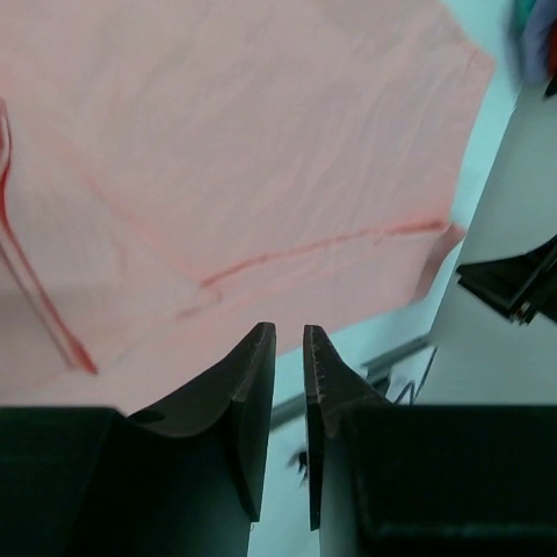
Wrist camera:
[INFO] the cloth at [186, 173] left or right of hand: left
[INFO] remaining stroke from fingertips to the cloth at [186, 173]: 13 centimetres
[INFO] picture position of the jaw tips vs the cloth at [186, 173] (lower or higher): lower
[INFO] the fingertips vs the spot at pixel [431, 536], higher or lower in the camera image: higher
